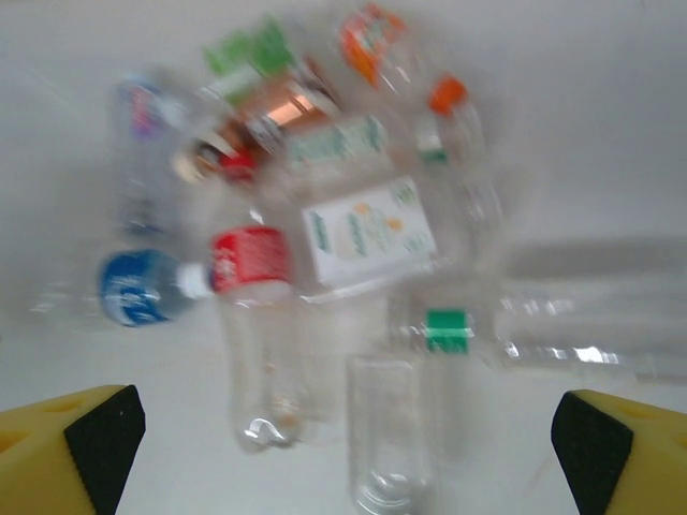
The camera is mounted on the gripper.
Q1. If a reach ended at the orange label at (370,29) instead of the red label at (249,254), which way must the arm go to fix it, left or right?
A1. left

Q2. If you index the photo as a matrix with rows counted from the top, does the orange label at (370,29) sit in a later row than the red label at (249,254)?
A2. no

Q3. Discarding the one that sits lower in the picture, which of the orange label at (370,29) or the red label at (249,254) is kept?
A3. the orange label

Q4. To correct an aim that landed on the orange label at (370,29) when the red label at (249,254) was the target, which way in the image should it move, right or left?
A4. left

